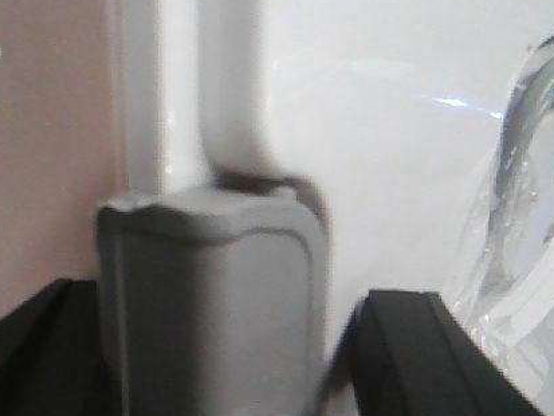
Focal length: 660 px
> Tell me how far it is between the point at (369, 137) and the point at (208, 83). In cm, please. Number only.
3.5
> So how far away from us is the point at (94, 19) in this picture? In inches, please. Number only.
3.8
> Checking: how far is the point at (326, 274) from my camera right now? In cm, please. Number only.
11.0
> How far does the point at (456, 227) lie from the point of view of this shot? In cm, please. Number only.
16.9
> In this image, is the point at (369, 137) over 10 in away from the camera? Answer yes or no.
no
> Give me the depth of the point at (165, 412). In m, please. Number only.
0.095
